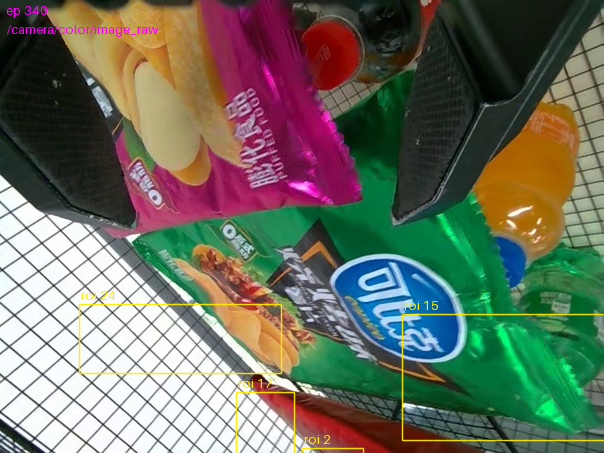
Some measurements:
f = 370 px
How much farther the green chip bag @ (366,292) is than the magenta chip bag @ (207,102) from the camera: 32 mm.
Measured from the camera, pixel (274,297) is 194 mm away.
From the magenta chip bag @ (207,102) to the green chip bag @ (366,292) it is 87 mm.
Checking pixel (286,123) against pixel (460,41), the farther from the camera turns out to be pixel (286,123).
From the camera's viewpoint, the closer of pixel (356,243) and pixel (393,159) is pixel (393,159).
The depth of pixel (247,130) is 105 mm.
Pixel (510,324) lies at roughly 117 mm from the camera.
